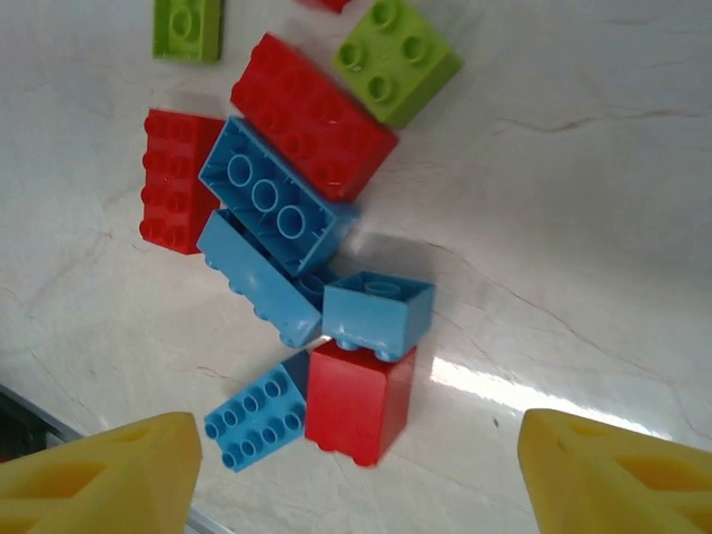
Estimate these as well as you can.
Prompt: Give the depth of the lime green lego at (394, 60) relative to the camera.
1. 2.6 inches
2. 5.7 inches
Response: 2

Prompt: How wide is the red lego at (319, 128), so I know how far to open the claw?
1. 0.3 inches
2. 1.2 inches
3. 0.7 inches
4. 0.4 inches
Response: 2

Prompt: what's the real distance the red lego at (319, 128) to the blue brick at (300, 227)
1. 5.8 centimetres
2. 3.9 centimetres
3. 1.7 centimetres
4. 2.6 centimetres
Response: 2

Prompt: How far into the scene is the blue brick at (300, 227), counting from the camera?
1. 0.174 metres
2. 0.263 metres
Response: 1

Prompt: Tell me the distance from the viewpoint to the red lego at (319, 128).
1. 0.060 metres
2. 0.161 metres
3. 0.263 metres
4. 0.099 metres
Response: 2

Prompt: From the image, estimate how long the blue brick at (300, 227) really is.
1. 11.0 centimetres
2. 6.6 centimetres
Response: 2

